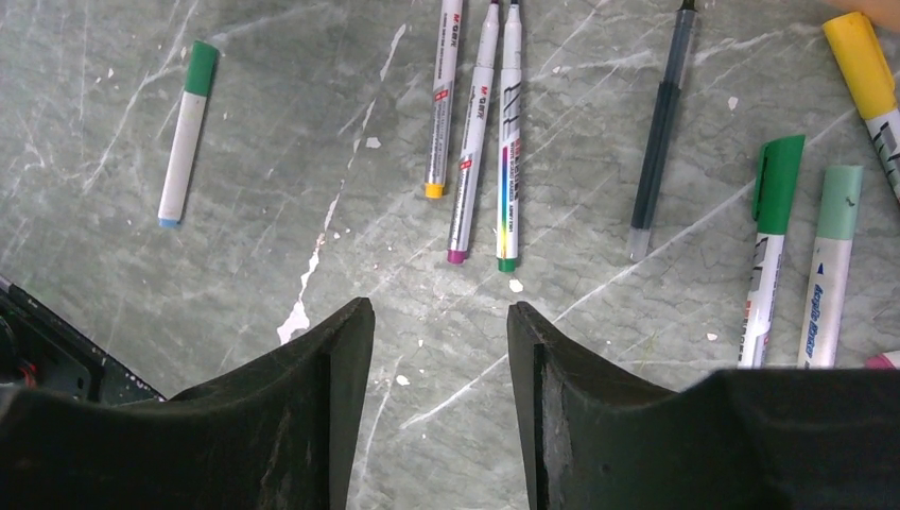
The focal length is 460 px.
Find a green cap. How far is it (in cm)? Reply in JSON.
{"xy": [782, 151], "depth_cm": 19.0}
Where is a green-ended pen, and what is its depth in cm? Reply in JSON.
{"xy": [204, 53], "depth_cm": 27.6}
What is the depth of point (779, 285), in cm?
20.7
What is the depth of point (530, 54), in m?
0.224
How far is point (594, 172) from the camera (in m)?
0.224
